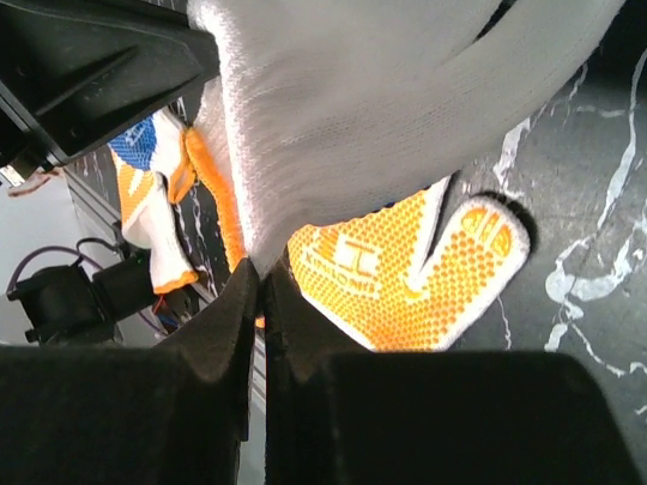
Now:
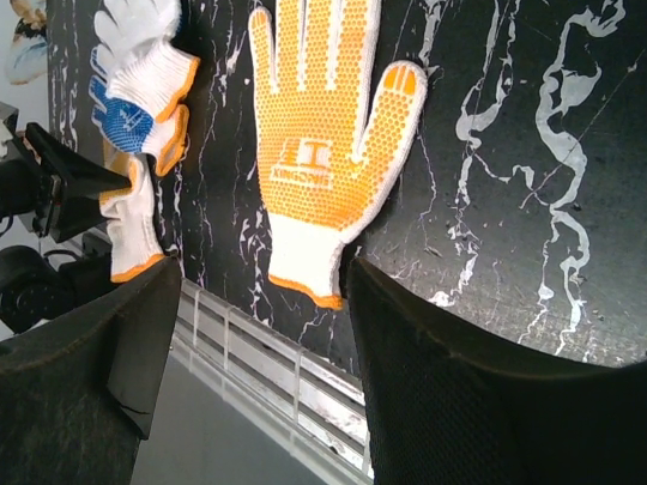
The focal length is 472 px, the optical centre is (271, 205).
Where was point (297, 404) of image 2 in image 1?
hidden
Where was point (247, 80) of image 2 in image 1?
hidden
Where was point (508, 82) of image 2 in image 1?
[639, 254]
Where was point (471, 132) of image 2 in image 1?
[569, 296]
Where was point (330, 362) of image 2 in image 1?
hidden
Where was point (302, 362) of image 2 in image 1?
hidden
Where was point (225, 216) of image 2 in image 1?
hidden
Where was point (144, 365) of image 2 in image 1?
on the gripper
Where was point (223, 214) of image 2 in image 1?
hidden
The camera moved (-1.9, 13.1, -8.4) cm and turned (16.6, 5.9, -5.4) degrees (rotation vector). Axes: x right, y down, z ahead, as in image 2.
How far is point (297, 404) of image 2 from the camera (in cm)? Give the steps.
In image 1: hidden, so can't triangulate
Estimated depth ≈ 37.3 cm
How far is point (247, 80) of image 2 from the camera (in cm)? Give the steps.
In image 1: hidden, so can't triangulate
Estimated depth ≈ 37.6 cm
